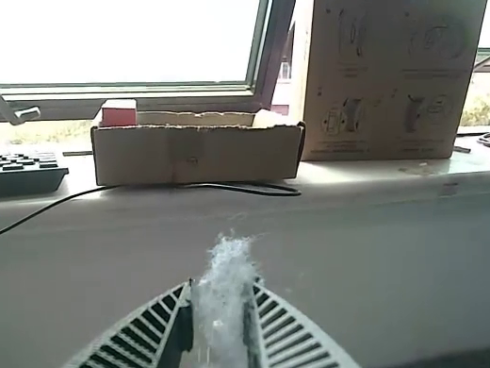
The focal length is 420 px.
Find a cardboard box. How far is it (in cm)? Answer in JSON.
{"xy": [173, 148], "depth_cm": 35.2}
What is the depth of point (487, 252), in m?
0.509
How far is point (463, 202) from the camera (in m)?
0.465
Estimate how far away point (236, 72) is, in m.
0.729
